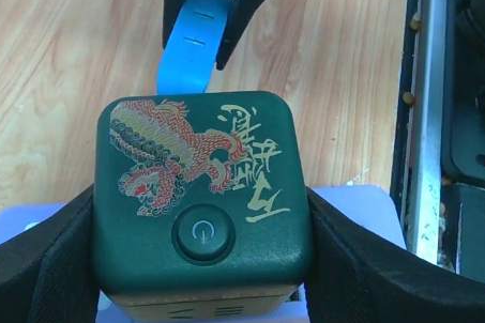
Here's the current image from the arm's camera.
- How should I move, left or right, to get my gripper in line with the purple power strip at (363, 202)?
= right
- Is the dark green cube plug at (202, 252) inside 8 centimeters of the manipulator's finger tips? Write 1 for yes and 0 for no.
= 1
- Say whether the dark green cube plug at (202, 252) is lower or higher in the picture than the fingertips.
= lower
